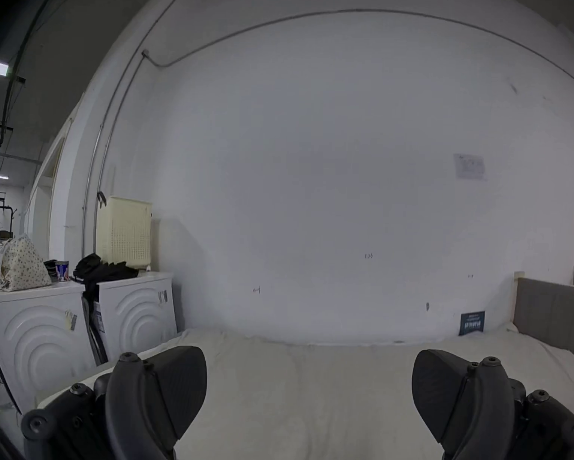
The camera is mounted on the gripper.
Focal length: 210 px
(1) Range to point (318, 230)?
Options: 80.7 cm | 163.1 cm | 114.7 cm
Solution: 114.7 cm
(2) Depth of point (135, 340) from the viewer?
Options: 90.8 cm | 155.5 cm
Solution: 90.8 cm
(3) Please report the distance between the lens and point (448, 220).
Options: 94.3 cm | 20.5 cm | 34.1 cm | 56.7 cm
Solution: 94.3 cm
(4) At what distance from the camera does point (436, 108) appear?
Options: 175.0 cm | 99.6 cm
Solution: 99.6 cm
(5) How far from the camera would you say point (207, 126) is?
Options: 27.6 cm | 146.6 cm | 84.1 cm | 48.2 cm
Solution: 146.6 cm
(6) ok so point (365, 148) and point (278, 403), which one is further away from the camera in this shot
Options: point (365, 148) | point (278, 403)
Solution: point (365, 148)
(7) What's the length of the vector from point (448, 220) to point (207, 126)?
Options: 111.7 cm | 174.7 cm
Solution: 174.7 cm
